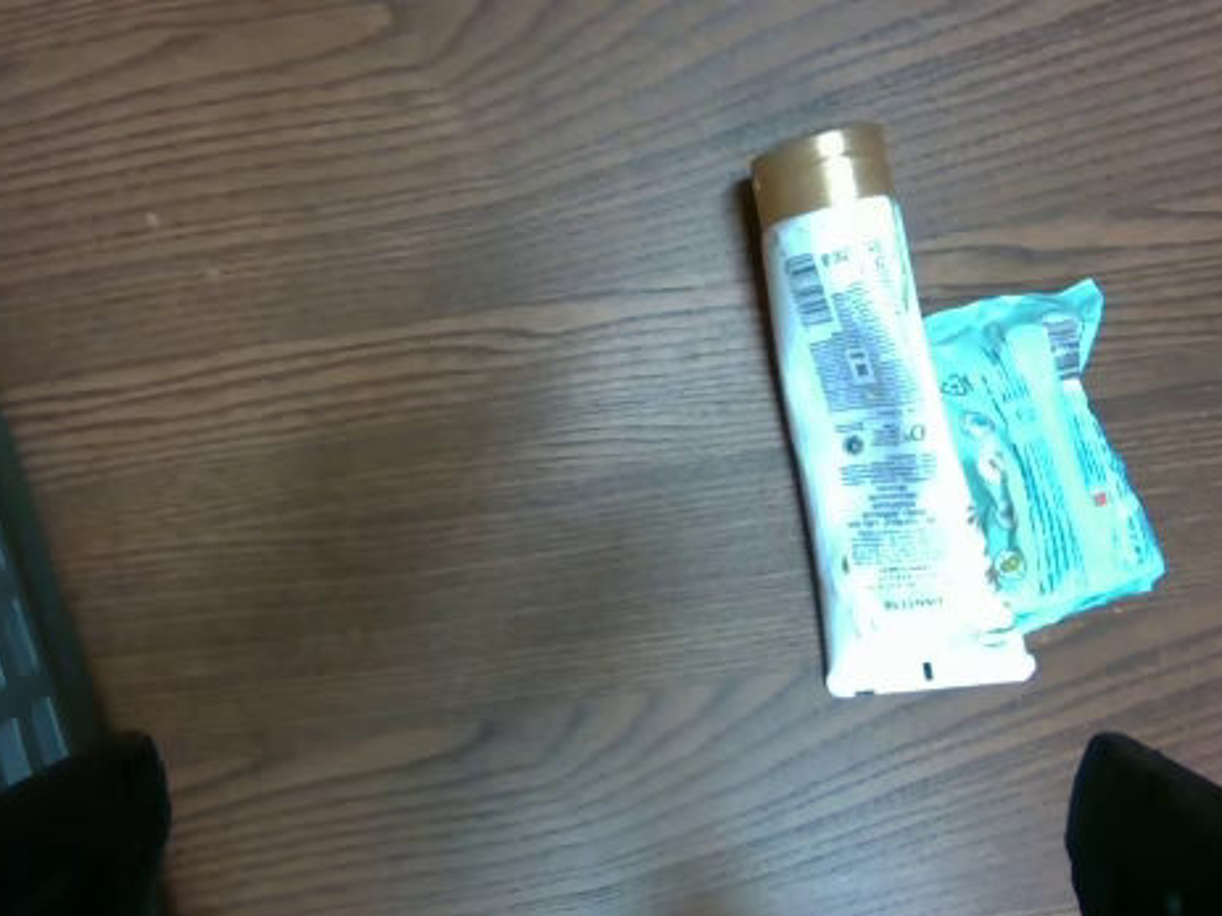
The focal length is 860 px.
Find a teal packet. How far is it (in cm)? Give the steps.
Pixel: (1059, 513)
Edge pixels: (1009, 296), (1087, 609)
Size in the image = sqrt((1087 - 1009)**2 + (609 - 296)**2) = 323 px
True size ~ 12.3 cm
Depth = focal length * true size / size in the image = 860 * 12.3 / 323 = 32.7 cm
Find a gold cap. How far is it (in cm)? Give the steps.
Pixel: (824, 170)
Edge pixels: (756, 192), (885, 153)
Size in the image = sqrt((885 - 756)**2 + (192 - 153)**2) = 135 px
True size ~ 4.6 cm
Depth = focal length * true size / size in the image = 860 * 4.6 / 135 = 29.3 cm
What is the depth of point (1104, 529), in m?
0.318
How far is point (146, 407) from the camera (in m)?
0.336
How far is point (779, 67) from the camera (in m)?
0.332
